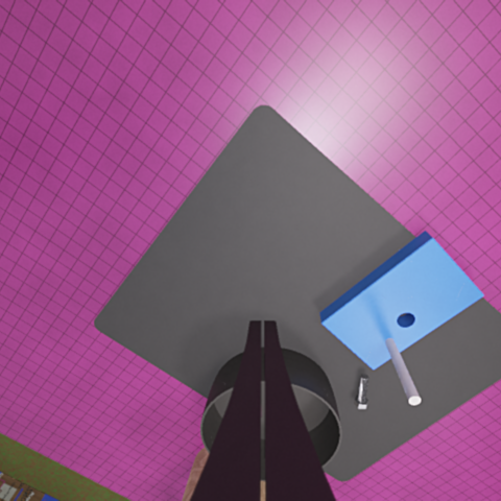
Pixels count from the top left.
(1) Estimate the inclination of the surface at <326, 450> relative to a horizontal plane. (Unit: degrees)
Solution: 89
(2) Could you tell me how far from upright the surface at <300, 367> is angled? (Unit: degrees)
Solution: 4
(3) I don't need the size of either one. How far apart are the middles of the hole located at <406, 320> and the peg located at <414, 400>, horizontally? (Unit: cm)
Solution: 2
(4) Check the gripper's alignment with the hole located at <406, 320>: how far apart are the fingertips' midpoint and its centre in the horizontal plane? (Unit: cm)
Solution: 11
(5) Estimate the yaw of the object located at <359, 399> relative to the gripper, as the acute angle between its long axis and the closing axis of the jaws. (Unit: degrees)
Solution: 90
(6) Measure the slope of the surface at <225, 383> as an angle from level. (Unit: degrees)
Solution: 89
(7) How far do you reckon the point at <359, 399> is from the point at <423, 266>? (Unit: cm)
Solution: 12
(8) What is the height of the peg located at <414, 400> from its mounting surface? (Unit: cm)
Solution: 5
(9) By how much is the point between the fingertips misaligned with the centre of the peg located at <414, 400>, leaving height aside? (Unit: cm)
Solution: 11
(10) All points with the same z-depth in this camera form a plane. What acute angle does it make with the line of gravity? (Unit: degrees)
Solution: 66
